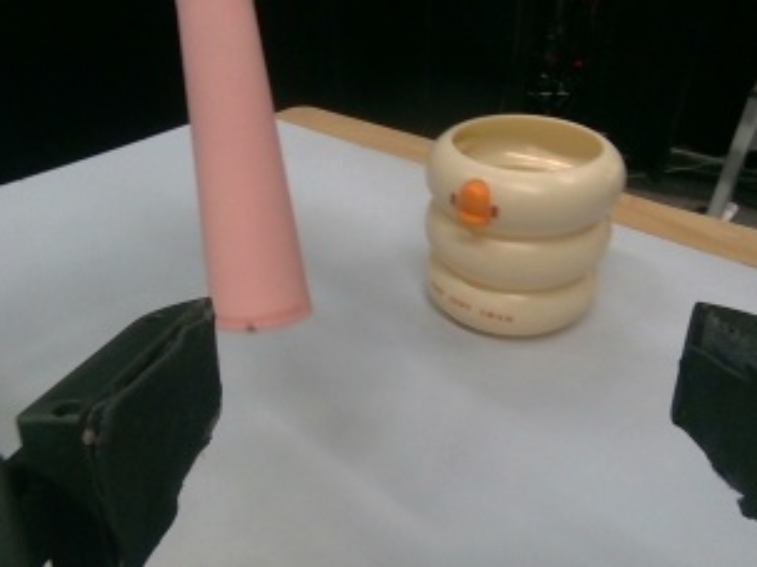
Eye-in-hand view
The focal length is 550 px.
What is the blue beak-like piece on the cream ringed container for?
That piece is orange, not blue.
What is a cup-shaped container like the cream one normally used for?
Holding small items.
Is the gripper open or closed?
It is open.
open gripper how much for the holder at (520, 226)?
Looks like 97 mm.
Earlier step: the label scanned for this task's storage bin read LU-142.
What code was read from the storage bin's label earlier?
The storage bin's label read LU-142.
